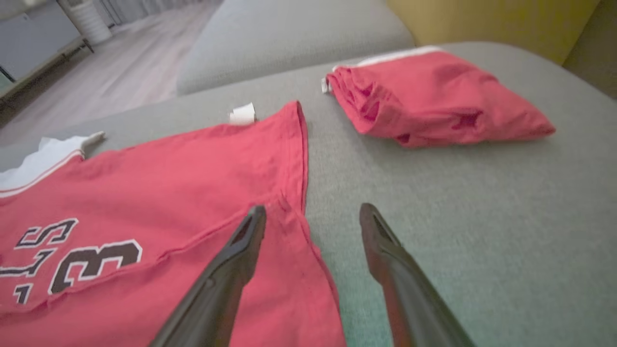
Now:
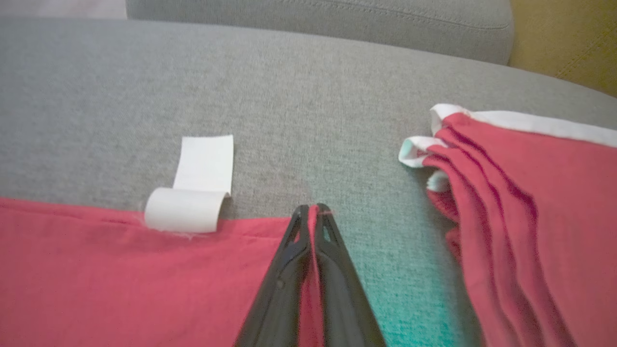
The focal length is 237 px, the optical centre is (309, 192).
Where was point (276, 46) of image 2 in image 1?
[264, 77]
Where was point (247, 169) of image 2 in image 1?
[259, 109]
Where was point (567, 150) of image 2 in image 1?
[393, 62]
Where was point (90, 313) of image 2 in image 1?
[214, 147]
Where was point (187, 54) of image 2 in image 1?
[224, 90]
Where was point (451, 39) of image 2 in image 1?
[368, 53]
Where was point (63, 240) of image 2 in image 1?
[198, 137]
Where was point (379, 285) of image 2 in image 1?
[316, 123]
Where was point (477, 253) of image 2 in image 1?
[339, 91]
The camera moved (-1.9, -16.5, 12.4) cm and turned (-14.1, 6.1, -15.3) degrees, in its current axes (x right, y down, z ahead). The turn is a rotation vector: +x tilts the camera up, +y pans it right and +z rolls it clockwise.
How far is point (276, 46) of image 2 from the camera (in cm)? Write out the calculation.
Same point in image 1: (264, 77)
Lens distortion: small
Without the rotation = (264, 77) rotated by (14.1, -6.1, 15.3) degrees = (274, -24)
Parallax in y = -24 - 46 = -70 px
Pixels from centre = -24 - 192 = -216 px
Depth = (focal length · move down - pixels from centre · move ahead) / parallax = (237 · (-16.5) - (-216) · 12.4) / (-70) = (-3910.5 - (-2678.4)) / (-70) = -1232.1 / (-70) = 17.6 cm
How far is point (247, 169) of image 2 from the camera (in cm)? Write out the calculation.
Same point in image 1: (259, 109)
Lens distortion: small
Without the rotation = (259, 109) rotated by (14.1, -6.1, 15.3) degrees = (260, 17)
Parallax in y = 17 - 169 = -152 px
Pixels from centre = 17 - 192 = -175 px
Depth = (focal length · move down - pixels from centre · move ahead) / parallax = (237 · (-16.5) - (-175) · 12.4) / (-152) = (-3910.5 - (-2170)) / (-152) = -1740.5 / (-152) = 11.5 cm
